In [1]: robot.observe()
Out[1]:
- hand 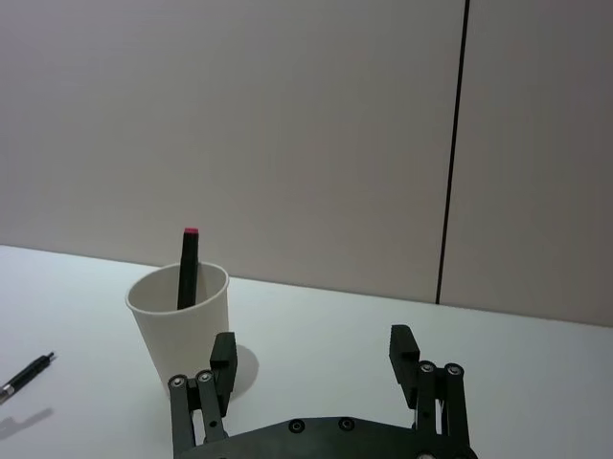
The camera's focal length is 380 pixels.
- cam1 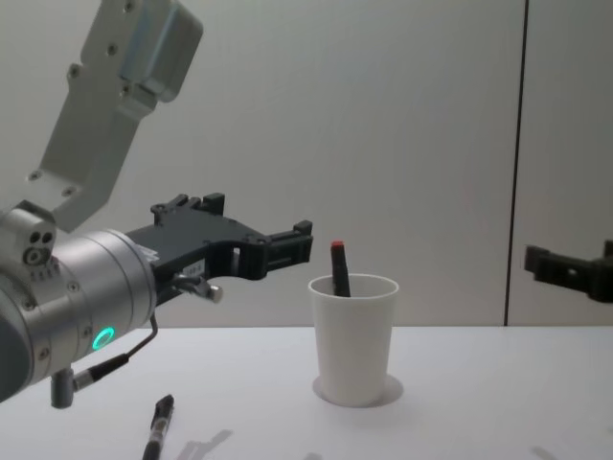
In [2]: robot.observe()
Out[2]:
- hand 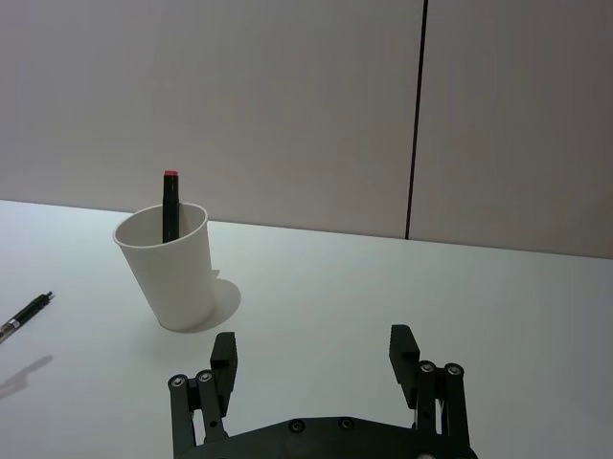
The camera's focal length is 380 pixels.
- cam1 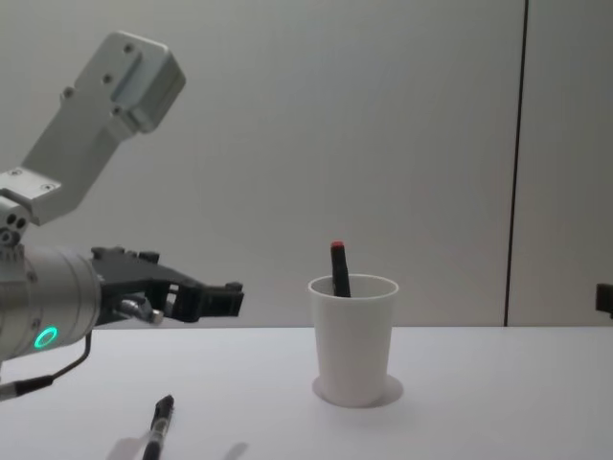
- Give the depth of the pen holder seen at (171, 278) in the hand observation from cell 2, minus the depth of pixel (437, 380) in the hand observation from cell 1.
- 21.3 cm.
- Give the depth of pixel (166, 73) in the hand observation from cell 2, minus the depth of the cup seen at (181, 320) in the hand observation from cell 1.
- 19.7 cm.
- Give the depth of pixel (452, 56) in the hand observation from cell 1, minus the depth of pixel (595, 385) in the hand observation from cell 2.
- 5.0 cm.
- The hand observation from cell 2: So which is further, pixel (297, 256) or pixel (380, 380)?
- Pixel (297, 256).
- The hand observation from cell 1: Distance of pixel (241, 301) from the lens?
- 51.5 cm.
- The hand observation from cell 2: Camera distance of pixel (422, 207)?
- 50.1 cm.
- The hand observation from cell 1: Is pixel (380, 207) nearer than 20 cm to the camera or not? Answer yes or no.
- No.
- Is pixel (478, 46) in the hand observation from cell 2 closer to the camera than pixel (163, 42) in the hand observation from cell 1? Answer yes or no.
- Yes.
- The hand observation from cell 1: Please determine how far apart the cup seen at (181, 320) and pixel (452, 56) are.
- 35.9 cm.
